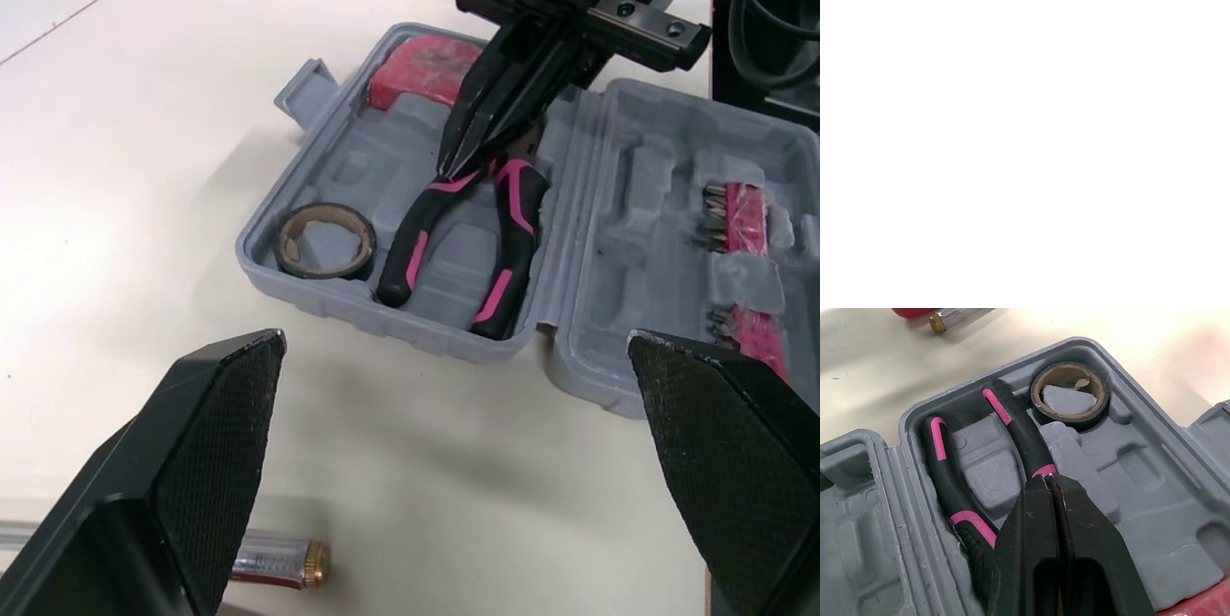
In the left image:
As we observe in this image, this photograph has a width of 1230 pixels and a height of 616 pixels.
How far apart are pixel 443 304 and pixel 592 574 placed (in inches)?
4.25

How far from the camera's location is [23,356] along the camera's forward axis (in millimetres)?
188

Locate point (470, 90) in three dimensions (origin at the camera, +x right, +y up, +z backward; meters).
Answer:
(0.026, 0.093, -0.214)

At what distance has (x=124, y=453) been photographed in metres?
0.060

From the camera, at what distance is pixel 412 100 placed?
25.8 centimetres

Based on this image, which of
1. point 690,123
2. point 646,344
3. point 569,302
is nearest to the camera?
point 646,344

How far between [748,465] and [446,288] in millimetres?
149

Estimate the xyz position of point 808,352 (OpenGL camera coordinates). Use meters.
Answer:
(0.168, -0.018, -0.209)

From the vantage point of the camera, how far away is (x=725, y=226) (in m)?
0.231

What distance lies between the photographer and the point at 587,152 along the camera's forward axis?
0.242 meters

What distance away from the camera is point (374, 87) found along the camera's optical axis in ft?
0.865

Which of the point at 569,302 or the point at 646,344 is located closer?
the point at 646,344

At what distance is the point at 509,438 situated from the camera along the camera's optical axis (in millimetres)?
181

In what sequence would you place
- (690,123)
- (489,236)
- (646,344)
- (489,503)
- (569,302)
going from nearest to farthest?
(646,344)
(489,503)
(569,302)
(489,236)
(690,123)

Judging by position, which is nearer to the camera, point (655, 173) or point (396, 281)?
point (396, 281)

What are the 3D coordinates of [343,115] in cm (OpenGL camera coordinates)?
(-3.2, 9.6, -25.0)

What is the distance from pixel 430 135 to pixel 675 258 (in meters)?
0.131

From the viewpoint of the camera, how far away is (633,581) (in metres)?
0.159

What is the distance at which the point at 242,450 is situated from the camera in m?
0.080

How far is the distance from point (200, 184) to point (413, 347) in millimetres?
134

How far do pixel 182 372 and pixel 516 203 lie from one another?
17.4 centimetres

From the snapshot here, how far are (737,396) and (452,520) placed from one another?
0.117m

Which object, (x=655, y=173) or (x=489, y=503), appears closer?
(x=489, y=503)
